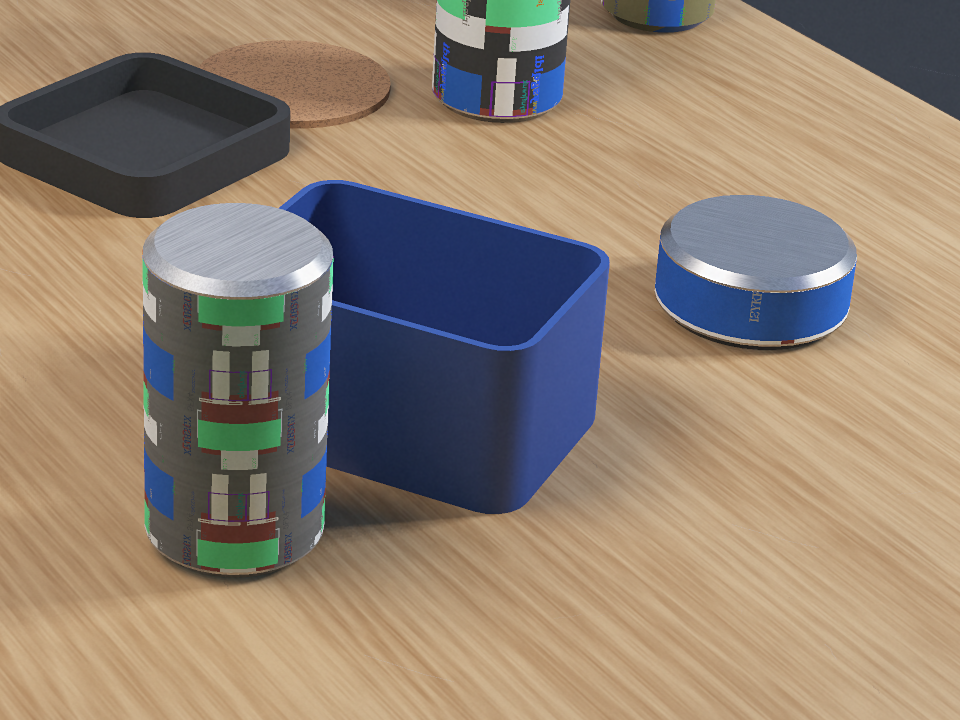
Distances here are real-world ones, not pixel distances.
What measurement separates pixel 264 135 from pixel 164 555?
329 mm

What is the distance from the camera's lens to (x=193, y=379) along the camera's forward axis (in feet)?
2.918

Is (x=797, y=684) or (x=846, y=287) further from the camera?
(x=846, y=287)

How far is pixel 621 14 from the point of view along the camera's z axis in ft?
4.557

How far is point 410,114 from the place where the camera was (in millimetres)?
1283

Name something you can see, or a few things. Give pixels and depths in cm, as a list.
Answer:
- can (236, 387): 88.8 cm
- coaster (307, 79): 130.2 cm

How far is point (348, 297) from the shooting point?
1077 mm

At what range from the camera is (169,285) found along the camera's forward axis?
87.7cm

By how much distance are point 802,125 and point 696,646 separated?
0.452 meters

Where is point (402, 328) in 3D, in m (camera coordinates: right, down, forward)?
(-0.029, -0.012, 0.955)

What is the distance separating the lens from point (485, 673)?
2.929 ft

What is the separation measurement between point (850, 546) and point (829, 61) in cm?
46.1

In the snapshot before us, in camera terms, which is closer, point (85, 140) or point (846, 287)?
point (846, 287)

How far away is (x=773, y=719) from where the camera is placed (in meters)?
0.880

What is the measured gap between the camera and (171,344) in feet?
2.912

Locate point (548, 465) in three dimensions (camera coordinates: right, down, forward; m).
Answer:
(0.026, 0.041, 0.999)

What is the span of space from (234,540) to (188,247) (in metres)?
0.108

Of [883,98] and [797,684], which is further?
[883,98]
